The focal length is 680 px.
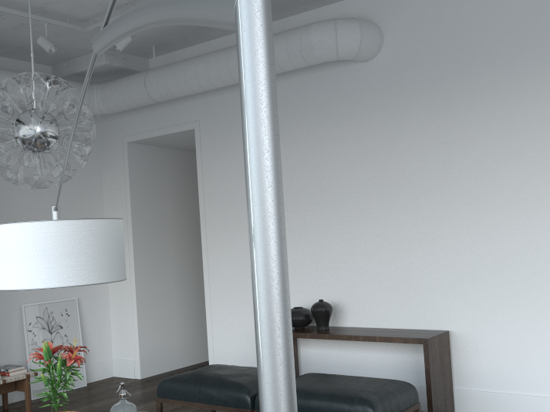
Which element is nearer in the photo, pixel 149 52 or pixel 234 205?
pixel 234 205

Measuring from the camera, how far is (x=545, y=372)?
4.64 m

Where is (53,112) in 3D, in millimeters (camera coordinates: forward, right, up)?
(3014, -986, 419)

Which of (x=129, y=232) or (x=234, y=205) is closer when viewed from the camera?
(x=234, y=205)

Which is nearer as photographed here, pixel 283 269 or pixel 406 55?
pixel 283 269

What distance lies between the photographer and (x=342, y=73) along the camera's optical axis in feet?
18.2

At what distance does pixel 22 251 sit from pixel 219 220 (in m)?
4.30

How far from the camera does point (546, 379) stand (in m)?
4.63

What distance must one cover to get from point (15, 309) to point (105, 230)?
464 centimetres

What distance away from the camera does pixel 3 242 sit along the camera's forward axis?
2.02m

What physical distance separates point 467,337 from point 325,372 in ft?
4.12

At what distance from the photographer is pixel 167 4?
1.99ft

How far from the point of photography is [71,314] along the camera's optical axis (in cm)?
671

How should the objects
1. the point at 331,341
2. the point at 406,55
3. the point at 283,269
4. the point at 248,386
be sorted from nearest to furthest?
the point at 283,269, the point at 248,386, the point at 406,55, the point at 331,341

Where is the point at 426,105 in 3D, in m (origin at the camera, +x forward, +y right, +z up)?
(5.12, 1.12, 0.74)

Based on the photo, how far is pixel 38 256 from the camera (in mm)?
1989

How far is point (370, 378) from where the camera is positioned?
165 inches

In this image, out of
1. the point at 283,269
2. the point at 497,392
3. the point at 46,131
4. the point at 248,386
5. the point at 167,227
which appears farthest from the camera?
the point at 167,227

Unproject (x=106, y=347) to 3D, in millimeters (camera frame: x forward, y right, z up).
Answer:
(7076, -1772, -1489)

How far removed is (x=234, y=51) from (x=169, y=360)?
11.3ft

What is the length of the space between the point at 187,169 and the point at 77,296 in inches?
74.8

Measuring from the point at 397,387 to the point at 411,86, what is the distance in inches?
90.5

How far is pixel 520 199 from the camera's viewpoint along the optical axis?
15.5ft
